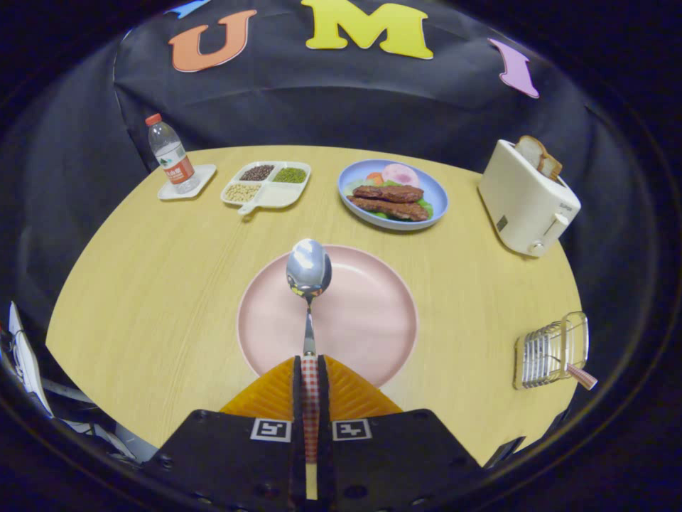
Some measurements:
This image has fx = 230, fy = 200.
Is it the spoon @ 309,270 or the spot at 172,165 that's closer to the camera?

the spoon @ 309,270

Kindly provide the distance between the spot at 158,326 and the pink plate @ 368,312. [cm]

~28.1 centimeters

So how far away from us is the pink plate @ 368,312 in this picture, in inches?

~10.4 inches

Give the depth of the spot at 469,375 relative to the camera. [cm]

~21.3 centimeters

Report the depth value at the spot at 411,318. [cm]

~24.6 centimeters

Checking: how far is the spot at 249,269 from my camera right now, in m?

~0.296 meters

